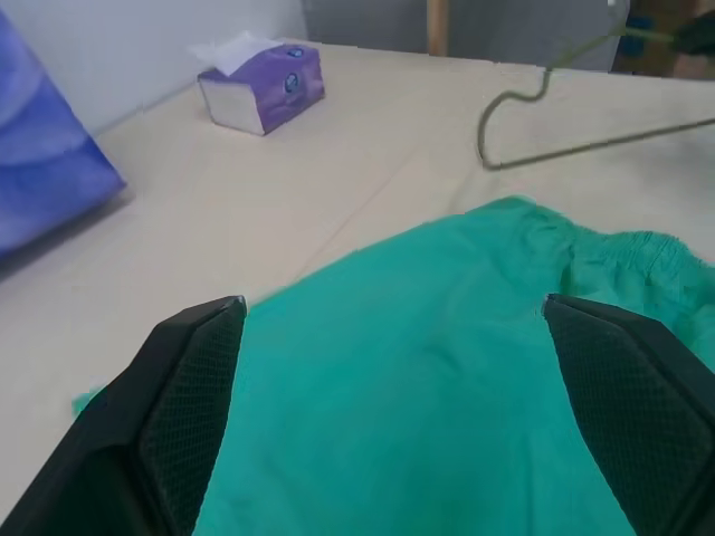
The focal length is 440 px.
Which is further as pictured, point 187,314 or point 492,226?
point 492,226

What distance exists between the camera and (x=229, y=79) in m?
0.50

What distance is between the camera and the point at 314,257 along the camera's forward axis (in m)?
0.34

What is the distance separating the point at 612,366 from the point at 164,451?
0.07 meters

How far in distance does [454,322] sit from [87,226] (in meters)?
0.35

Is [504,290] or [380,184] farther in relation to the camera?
[380,184]

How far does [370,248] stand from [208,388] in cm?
24.5

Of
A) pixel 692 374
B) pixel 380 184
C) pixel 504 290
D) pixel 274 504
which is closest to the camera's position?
pixel 692 374

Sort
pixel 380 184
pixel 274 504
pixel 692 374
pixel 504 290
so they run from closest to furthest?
pixel 692 374
pixel 274 504
pixel 504 290
pixel 380 184

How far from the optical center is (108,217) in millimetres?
414

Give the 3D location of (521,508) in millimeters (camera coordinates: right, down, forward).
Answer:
(69, 100, 183)

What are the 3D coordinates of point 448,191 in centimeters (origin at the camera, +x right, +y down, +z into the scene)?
(7.9, -6.9, 38.5)

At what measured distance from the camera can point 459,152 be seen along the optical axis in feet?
1.41

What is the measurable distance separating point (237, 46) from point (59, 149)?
0.24 m

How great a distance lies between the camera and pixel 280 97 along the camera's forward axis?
0.52 metres

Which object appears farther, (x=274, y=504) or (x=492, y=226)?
(x=492, y=226)

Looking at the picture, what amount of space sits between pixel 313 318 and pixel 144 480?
225 mm

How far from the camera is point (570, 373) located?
0.302 feet

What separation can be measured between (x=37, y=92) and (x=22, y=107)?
0.02 meters

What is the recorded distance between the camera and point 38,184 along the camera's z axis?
373 mm

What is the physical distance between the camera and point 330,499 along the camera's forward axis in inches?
7.88

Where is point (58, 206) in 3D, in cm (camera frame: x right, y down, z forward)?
(-26.8, -5.8, 38.9)

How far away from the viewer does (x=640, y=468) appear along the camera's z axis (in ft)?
0.23
